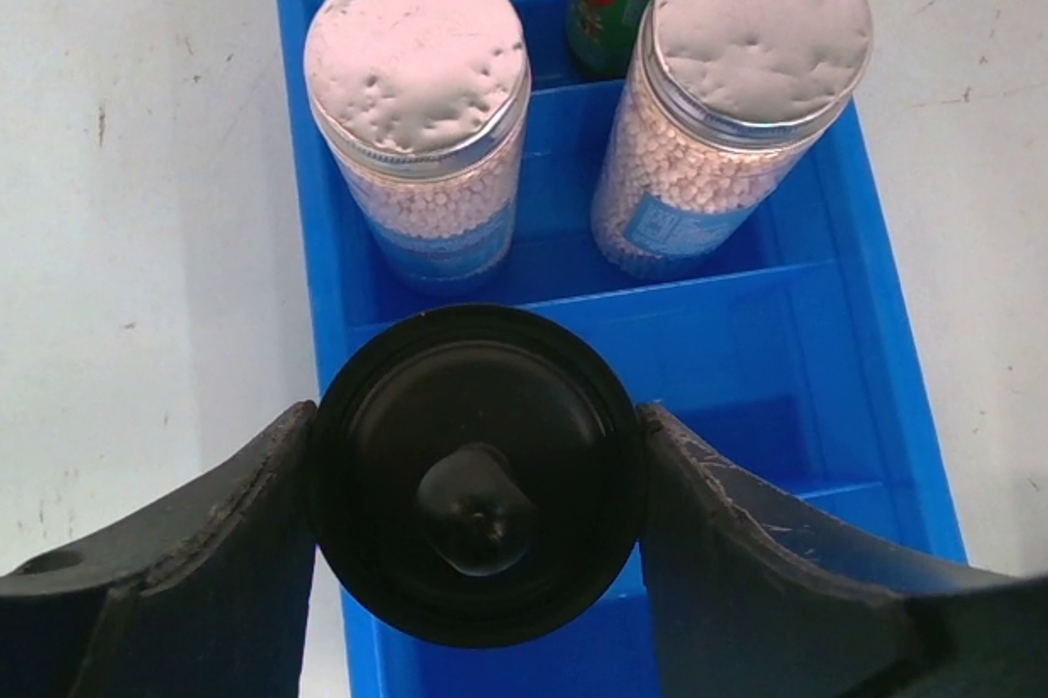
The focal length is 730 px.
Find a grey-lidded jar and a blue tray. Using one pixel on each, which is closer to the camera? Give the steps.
Grey-lidded jar: pixel (753, 44), depth ≈ 18.4 cm
Blue tray: pixel (763, 346), depth ≈ 32.2 cm
Compare the depths: 18.4 < 32.2
Closer to the camera: grey-lidded jar
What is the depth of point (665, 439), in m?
0.121
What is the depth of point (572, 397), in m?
0.129
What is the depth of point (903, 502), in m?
0.245
